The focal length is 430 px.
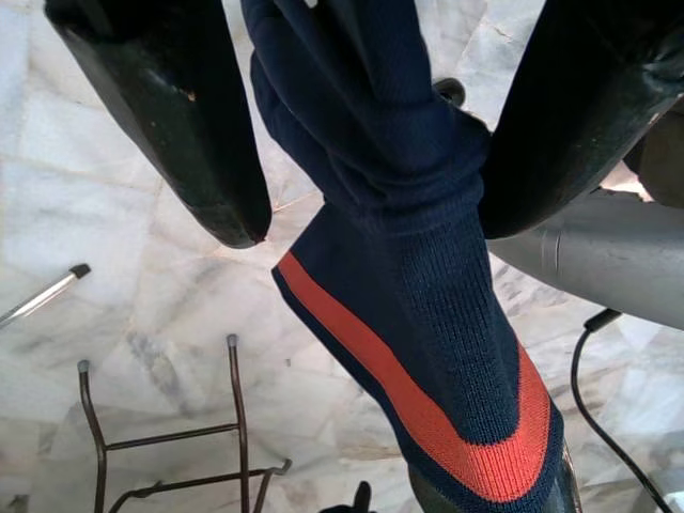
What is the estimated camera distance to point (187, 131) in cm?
6.5

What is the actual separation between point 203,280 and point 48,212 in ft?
1.085

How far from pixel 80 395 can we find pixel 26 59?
0.820 metres

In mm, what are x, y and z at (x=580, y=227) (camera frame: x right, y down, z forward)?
(174, -28, 305)

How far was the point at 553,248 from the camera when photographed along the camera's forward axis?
32.2 cm

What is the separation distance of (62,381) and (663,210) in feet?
4.168

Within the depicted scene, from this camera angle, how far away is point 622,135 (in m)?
0.065

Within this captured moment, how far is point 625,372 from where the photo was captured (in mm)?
1321

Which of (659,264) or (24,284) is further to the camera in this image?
(24,284)

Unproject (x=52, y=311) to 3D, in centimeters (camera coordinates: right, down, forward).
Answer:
(-65.4, 10.5, 96.9)

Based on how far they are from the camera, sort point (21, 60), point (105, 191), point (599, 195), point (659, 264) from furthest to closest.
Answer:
point (105, 191) > point (21, 60) > point (599, 195) > point (659, 264)

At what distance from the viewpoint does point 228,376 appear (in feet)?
3.818

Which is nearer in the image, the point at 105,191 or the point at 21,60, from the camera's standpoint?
the point at 21,60

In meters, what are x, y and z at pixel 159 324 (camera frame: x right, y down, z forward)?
(-0.434, 0.142, 1.028)

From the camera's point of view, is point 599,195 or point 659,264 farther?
point 599,195

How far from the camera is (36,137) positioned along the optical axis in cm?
77.4

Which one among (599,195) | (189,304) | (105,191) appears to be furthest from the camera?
(189,304)

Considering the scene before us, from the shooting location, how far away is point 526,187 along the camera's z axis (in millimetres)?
79

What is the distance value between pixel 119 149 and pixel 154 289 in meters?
0.321

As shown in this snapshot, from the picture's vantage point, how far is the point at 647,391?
139.0 centimetres

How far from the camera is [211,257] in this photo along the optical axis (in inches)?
37.35

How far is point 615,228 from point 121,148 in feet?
2.665

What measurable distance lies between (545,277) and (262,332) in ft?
2.799
